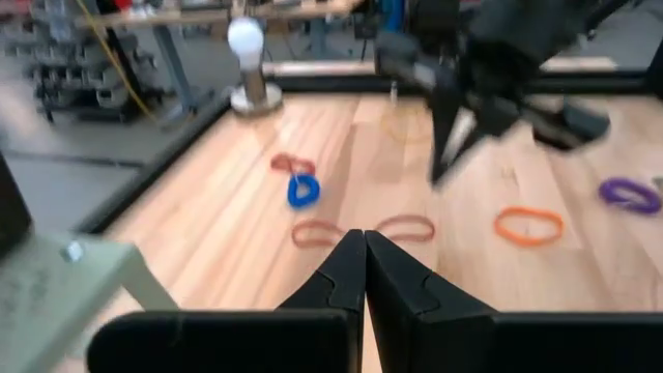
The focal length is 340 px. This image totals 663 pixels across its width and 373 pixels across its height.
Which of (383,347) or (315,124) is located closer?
(383,347)

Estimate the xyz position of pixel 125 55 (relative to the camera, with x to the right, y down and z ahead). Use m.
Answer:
(-1.615, -1.039, 2.570)

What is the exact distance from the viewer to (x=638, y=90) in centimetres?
53.8

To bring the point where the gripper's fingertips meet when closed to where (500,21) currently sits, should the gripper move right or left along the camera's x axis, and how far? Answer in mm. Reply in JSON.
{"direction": "right", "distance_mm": 96}

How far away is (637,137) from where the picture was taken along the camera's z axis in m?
0.448

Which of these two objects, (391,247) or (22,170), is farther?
(22,170)

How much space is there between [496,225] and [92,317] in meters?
0.345

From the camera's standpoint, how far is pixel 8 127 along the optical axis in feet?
9.514

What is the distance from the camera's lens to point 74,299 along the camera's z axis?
0.464ft

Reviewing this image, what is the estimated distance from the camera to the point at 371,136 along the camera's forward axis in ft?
1.717

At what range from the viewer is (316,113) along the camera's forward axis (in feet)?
1.990

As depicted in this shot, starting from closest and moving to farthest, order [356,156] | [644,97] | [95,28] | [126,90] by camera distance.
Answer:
[356,156] → [644,97] → [95,28] → [126,90]

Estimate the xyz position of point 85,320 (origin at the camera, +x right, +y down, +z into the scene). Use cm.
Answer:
(-10.6, 5.6, 14.1)

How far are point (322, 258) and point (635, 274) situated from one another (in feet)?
0.922

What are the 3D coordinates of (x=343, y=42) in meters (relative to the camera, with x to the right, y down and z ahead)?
(0.071, -1.146, 2.614)

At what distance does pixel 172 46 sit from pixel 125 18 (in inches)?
19.27

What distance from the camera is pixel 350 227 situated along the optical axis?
1.221ft

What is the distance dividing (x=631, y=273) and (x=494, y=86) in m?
0.210

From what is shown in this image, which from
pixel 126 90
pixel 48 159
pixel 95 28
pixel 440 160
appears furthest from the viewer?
pixel 126 90

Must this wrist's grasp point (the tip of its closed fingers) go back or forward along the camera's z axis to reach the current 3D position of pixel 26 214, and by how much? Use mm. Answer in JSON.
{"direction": "forward", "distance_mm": 65}

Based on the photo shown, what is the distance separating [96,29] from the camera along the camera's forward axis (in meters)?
2.217

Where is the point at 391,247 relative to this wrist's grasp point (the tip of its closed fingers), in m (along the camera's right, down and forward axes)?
(0.005, -0.004, -0.019)

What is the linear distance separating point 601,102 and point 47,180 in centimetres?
282.2

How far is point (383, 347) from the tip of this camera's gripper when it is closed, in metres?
0.035

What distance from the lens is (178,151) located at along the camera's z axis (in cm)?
53.1

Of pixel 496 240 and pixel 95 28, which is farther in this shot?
pixel 95 28

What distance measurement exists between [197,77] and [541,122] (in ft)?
11.451
